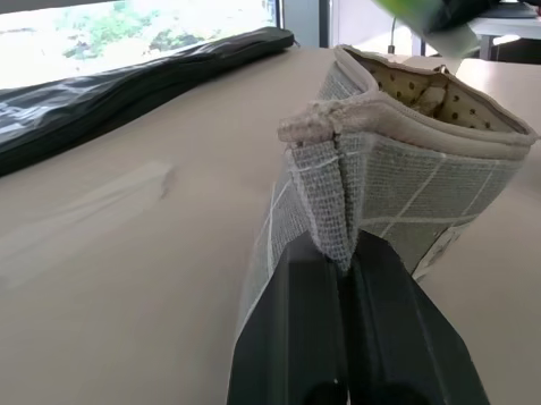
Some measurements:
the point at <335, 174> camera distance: 0.074 m
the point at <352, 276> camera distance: 0.073 m
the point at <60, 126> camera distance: 0.411 m
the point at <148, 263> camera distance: 0.250 m
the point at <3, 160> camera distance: 0.374 m
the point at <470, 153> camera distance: 0.117 m
